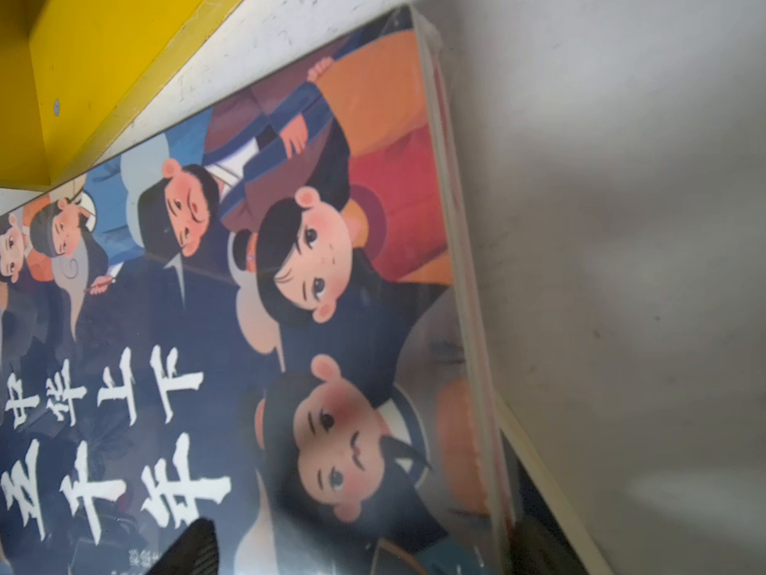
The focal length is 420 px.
Operator: does the cover located at (210, 349) fall within 4.9 inches of gripper tips
Robot: yes
